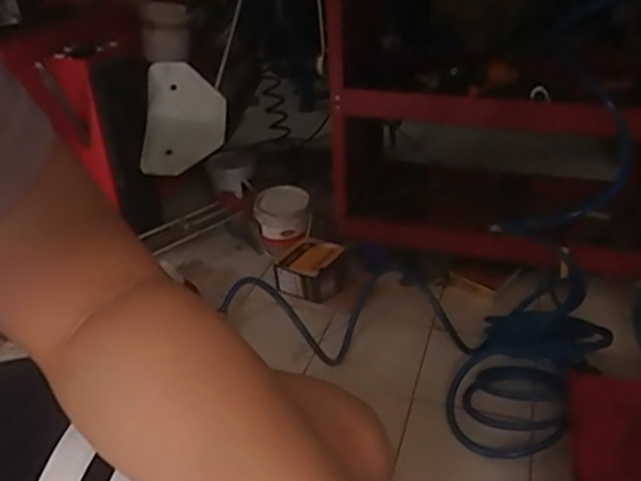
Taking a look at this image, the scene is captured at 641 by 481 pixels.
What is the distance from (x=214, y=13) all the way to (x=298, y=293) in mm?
700

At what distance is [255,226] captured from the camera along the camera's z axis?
55.38 inches

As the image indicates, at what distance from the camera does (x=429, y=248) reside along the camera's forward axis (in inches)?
52.17

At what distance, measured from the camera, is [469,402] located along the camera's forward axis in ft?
3.284

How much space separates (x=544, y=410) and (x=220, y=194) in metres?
0.870

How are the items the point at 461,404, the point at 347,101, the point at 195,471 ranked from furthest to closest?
the point at 347,101 → the point at 461,404 → the point at 195,471

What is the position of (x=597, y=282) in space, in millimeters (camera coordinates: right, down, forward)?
(552, 84, 1232)

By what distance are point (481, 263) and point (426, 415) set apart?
37.5 centimetres

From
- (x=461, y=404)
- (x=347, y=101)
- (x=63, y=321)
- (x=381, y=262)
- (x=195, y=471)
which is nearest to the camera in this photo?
(x=195, y=471)

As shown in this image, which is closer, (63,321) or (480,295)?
(63,321)

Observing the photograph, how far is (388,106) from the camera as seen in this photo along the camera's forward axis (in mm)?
1101

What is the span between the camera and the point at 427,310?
3.909 ft

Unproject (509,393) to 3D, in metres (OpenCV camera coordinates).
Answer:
(0.295, 0.240, 0.973)

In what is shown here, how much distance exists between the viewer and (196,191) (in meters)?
1.482

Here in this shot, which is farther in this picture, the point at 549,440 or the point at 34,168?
the point at 549,440

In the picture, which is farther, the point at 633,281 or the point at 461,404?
the point at 633,281

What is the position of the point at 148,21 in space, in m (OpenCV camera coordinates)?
(-0.354, -0.452, 1.324)

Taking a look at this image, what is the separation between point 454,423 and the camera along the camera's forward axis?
998mm

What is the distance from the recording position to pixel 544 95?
100.5 cm

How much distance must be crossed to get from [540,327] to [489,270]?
0.240 m

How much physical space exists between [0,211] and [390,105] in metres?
0.894

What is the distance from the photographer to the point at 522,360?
1021mm
